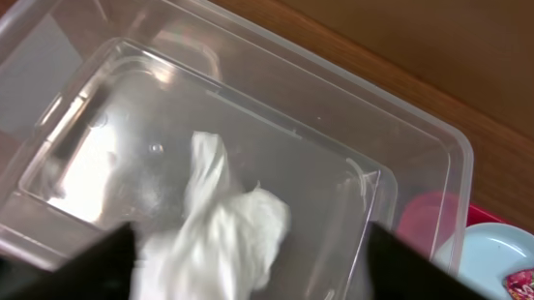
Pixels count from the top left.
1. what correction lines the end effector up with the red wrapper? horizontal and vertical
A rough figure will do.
27 centimeters to the right / 20 centimeters down
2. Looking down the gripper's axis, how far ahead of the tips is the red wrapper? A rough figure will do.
14 centimeters
